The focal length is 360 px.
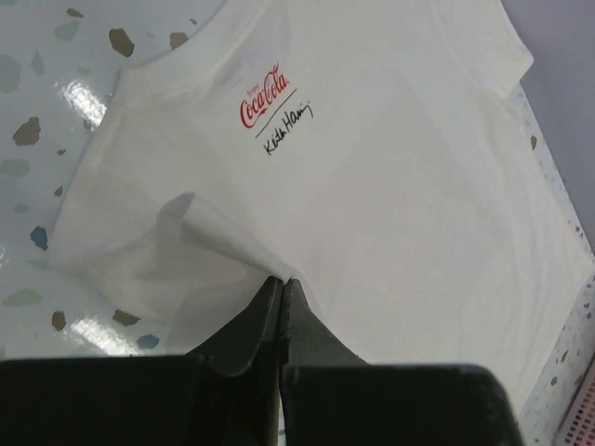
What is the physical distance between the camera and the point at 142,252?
0.848 ft

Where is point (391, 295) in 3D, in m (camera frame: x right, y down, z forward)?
(0.095, 0.074, 0.391)

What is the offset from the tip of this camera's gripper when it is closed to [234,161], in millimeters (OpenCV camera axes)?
(-47, -77, 143)

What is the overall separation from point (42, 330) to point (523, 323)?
575 millimetres

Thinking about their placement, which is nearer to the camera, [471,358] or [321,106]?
[321,106]

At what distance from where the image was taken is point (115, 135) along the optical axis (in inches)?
9.91

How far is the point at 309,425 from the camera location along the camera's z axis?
0.030 meters

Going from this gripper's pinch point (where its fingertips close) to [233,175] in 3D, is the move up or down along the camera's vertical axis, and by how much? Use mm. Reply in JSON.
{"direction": "up", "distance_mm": 65}

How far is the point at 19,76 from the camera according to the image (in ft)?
0.739

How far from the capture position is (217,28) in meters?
0.279

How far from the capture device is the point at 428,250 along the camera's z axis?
0.413 m

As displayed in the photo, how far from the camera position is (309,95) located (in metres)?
0.320

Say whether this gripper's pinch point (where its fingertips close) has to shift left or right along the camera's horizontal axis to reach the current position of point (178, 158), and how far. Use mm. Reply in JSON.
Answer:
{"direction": "left", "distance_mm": 85}

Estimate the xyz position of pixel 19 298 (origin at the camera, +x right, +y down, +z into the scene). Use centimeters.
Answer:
(-18.6, 4.7, 23.4)

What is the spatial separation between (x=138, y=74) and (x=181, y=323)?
0.182 m

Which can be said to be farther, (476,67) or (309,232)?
(476,67)

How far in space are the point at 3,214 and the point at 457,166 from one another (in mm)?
427

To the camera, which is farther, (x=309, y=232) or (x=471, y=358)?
(x=471, y=358)

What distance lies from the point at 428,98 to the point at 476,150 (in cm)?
10.0

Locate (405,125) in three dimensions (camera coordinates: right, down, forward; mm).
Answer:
(108, -106, 382)

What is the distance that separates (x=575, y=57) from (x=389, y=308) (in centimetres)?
37.7

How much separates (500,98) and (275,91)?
31.6 centimetres

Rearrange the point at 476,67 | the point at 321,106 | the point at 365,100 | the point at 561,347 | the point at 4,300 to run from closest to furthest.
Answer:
1. the point at 4,300
2. the point at 321,106
3. the point at 365,100
4. the point at 476,67
5. the point at 561,347

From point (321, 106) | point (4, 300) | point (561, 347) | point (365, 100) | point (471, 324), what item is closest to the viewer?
point (4, 300)

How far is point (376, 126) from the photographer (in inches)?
14.31

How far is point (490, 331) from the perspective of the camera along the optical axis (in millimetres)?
484

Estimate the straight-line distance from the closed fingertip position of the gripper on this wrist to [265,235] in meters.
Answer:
0.168
